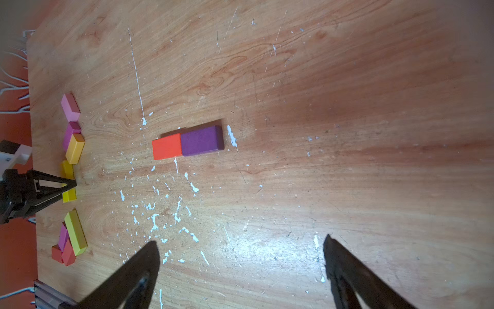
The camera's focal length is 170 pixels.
**Question:** Along the viewing direction, how far away is the red block at column 55, row 250? Report lengths in millimetres. A rough figure will do.
**Answer:** about 436 mm

**Question:** What does the purple block at column 203, row 140 measure across? Report lengths in millimetres. A rough figure will do.
**Answer:** about 28 mm

**Question:** need distance the yellow block at column 74, row 229 to the purple block at column 203, row 140
Report lengths in millimetres. A rough figure will do.
**Answer:** about 404 mm

**Question:** Which object, the yellow block at column 74, row 229 or the red-orange rectangular block at column 167, row 146, has more distance to the camera?
**Answer:** the yellow block

